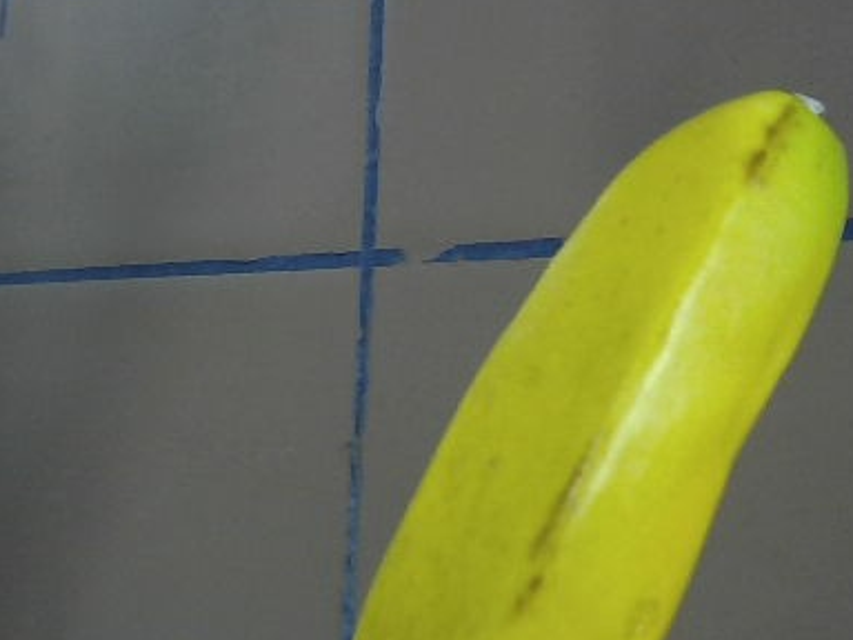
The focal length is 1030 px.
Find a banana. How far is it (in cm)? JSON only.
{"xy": [536, 570], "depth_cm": 11.3}
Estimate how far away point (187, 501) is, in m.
0.674
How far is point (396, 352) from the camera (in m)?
0.584
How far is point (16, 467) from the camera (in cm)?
79.0
